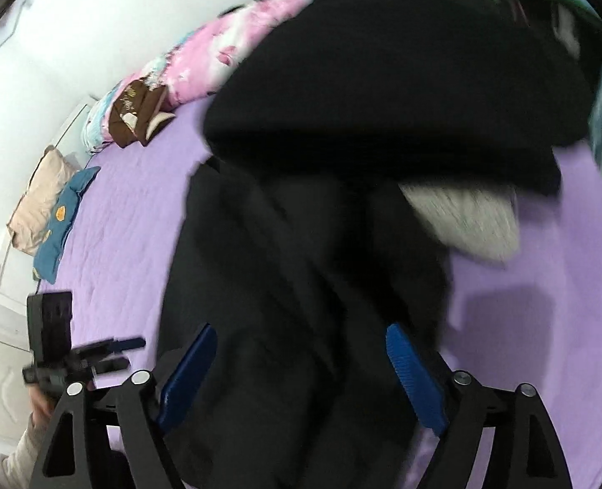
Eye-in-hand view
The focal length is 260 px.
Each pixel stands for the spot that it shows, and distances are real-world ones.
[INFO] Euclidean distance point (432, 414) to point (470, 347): 168 mm
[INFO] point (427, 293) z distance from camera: 202 mm
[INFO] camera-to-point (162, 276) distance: 444 mm
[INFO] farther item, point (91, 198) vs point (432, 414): point (91, 198)
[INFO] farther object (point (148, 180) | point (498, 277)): point (148, 180)
